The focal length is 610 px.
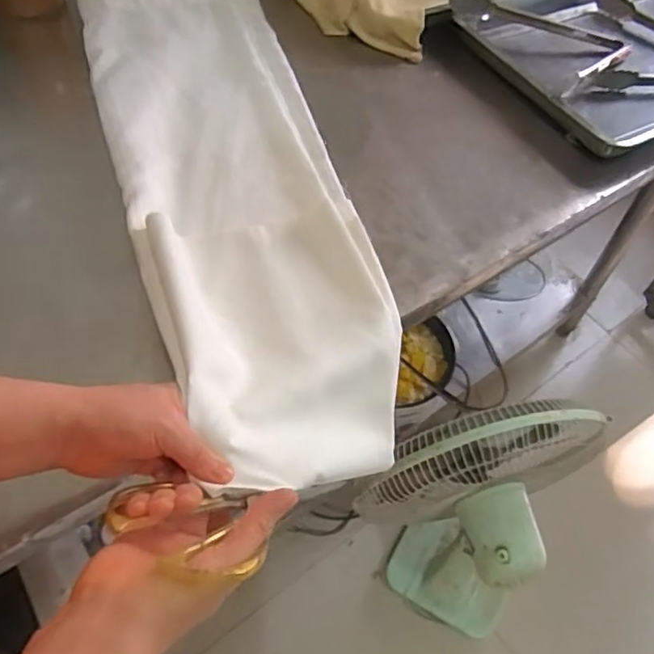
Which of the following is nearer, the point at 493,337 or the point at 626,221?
the point at 626,221

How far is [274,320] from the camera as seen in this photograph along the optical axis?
0.601 metres

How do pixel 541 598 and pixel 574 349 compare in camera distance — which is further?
pixel 574 349

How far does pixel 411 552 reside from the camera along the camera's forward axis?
122.6 centimetres

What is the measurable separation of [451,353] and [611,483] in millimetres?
507

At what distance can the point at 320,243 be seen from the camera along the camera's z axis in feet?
2.192

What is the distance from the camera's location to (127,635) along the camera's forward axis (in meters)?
0.352

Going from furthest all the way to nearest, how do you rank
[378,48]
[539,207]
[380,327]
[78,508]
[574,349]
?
1. [574,349]
2. [378,48]
3. [539,207]
4. [380,327]
5. [78,508]

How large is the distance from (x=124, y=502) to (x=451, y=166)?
1.879 feet

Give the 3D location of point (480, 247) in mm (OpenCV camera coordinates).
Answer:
(182, -94, 694)

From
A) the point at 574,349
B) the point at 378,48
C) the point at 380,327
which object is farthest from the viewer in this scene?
the point at 574,349

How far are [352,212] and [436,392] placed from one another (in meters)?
0.554

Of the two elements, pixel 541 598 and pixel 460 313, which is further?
pixel 460 313

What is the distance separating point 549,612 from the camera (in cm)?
117.7

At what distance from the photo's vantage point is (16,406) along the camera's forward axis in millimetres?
416

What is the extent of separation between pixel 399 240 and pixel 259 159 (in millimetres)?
203

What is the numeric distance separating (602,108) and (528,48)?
0.612 ft

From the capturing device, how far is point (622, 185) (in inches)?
31.25

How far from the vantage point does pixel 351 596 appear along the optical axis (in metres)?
1.205

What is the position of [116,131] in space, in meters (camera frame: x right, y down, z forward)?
(-0.242, -0.231, 0.744)

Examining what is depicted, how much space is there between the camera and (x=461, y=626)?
1.145 meters

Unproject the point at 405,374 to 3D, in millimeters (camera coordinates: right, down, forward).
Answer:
(156, 92, 1174)

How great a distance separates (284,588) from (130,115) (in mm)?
893
